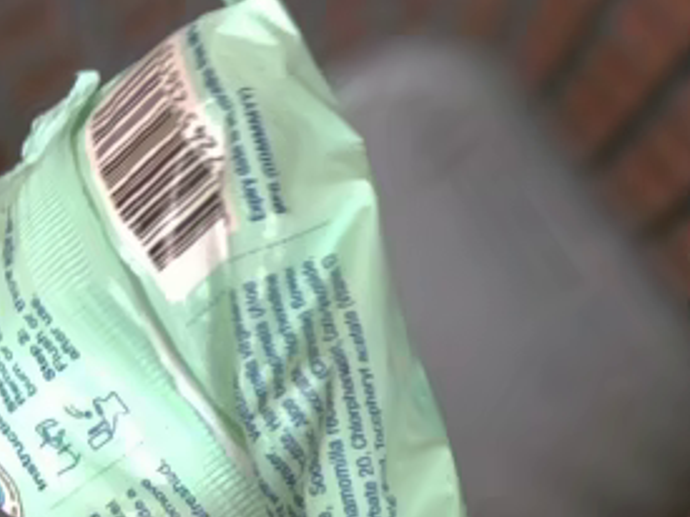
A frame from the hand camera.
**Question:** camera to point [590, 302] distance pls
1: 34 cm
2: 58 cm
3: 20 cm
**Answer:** 1: 34 cm

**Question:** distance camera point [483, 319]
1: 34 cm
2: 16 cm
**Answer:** 1: 34 cm

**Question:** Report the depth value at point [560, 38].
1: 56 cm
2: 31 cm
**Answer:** 2: 31 cm

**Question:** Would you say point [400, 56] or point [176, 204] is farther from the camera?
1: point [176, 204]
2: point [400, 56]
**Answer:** 2: point [400, 56]

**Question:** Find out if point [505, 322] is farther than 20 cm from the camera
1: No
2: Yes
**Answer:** 2: Yes

